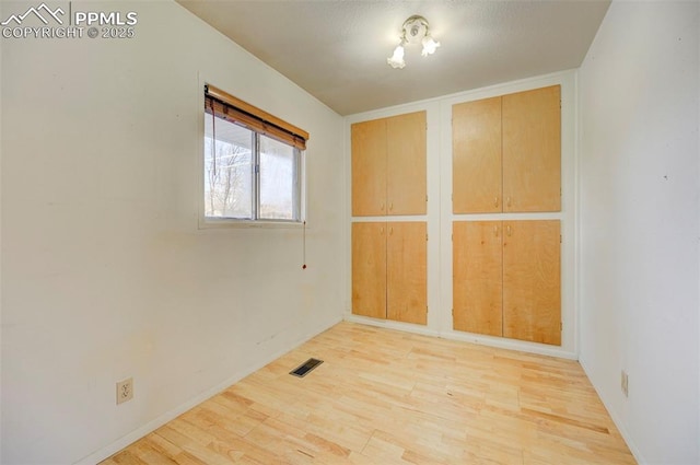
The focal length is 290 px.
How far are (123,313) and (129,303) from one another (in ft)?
0.17

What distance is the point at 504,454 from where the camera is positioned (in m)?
1.41

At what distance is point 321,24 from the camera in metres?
1.86

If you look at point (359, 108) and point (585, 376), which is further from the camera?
point (359, 108)

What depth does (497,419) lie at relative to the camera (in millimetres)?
1666

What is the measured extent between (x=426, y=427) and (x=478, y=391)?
0.58 m

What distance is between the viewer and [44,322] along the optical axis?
1207 millimetres

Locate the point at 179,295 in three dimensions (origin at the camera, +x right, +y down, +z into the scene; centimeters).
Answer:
(-102, 38, 172)

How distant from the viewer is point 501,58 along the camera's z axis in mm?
2246

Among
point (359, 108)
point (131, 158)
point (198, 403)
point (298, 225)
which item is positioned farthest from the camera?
point (359, 108)

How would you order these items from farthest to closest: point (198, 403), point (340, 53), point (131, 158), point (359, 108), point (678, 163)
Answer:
point (359, 108) > point (340, 53) > point (198, 403) > point (131, 158) > point (678, 163)

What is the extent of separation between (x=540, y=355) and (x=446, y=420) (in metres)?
1.41

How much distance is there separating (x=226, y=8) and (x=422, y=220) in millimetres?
2362

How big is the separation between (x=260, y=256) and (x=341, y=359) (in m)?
1.11

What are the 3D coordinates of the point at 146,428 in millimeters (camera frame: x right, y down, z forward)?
(-1099, 1055, 1540)

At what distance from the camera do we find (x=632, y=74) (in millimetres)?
1448

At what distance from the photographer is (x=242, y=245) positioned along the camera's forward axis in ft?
7.03

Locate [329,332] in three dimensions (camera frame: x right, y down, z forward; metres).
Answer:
(-0.22, 1.08, 3.11)

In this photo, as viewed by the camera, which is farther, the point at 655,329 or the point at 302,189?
the point at 302,189

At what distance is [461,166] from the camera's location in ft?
9.32

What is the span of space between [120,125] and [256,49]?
3.88 feet

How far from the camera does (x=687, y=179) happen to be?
106 cm

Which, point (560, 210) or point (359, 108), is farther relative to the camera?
point (359, 108)
